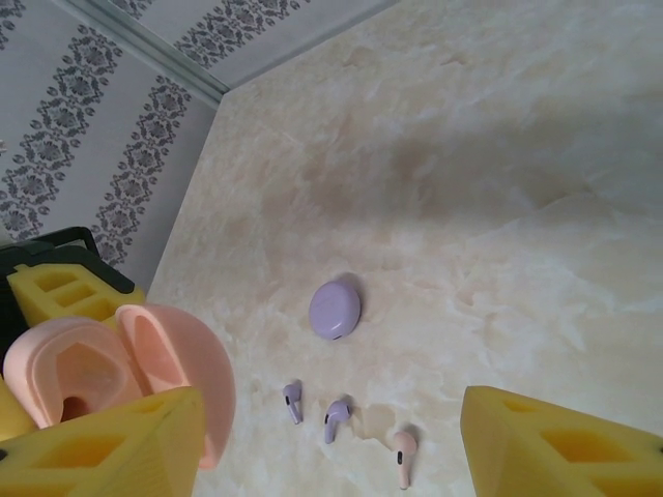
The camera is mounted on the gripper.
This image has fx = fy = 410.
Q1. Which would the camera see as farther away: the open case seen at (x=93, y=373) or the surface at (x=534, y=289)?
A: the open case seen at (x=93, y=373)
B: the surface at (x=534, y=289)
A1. B

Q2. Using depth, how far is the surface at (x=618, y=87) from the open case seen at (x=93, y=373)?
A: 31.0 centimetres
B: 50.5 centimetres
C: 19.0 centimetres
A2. A

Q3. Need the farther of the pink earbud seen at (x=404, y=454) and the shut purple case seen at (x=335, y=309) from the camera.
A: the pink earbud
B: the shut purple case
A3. B

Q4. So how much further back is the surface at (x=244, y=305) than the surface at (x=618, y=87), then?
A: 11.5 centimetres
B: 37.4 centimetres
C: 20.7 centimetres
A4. C

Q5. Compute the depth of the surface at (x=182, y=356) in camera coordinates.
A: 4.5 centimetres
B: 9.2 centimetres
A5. B

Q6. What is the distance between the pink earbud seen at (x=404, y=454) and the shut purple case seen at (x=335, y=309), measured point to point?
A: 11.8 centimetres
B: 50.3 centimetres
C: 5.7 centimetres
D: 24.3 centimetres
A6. A

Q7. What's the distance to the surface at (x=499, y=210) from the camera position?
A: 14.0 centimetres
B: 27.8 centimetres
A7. B

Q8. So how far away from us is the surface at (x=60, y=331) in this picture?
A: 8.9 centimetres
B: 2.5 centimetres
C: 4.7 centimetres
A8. A

